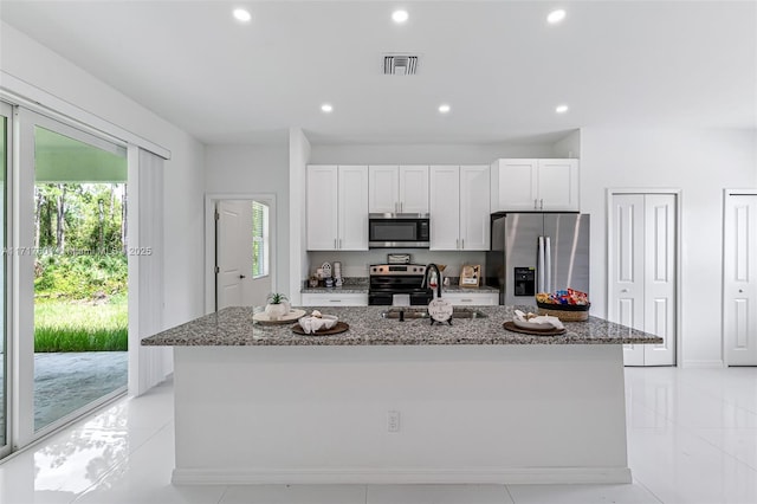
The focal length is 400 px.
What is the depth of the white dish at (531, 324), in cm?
209.2
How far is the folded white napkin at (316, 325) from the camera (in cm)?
210.2
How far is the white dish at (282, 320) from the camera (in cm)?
235.9
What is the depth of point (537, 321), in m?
2.104
